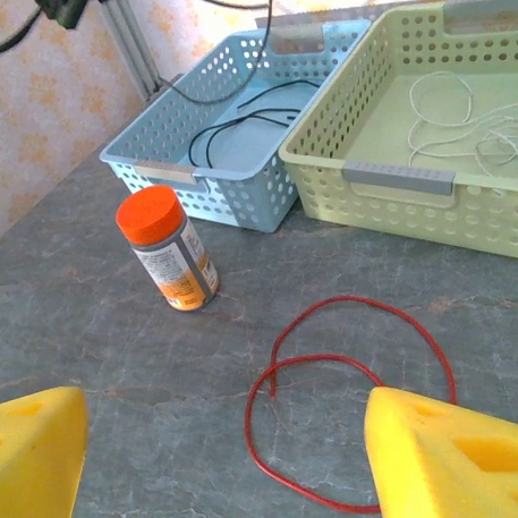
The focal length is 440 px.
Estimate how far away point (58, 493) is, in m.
0.080
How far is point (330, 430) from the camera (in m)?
0.294
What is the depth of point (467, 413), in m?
0.077
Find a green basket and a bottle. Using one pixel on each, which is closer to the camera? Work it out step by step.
Green basket: at (517, 48), depth: about 46.8 cm
Bottle: at (151, 218), depth: about 33.7 cm
Compare the depths: 33.7 < 46.8
Closer to the camera: bottle
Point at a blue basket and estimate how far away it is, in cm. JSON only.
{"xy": [247, 192], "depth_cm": 39.8}
